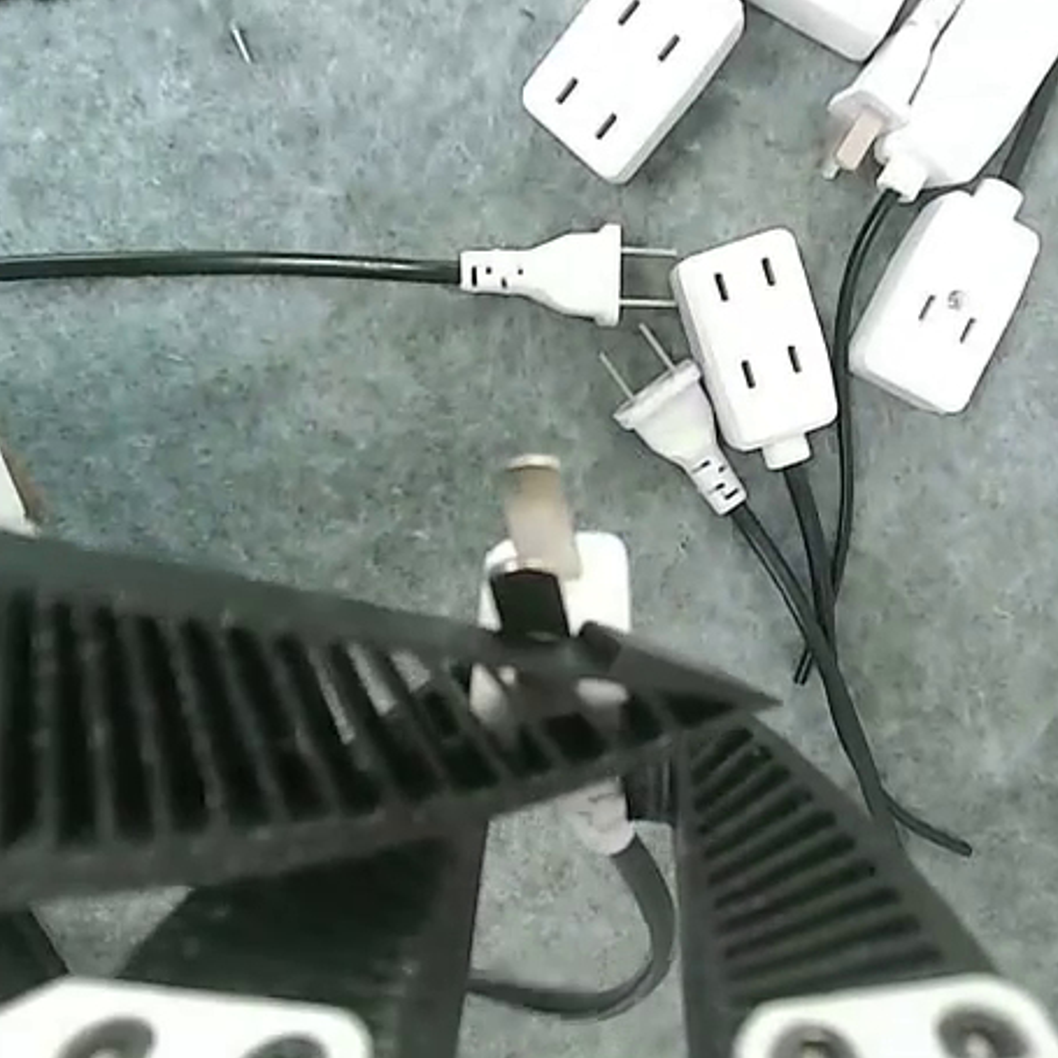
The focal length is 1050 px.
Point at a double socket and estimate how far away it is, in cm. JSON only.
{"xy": [761, 338], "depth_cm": 25.7}
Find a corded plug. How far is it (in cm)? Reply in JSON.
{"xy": [549, 273], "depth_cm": 25.3}
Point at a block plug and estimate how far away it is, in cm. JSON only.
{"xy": [968, 54], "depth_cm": 25.1}
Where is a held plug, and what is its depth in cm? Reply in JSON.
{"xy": [554, 591], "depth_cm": 11.2}
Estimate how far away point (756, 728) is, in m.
0.119
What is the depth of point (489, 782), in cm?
9.6
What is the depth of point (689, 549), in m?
0.276
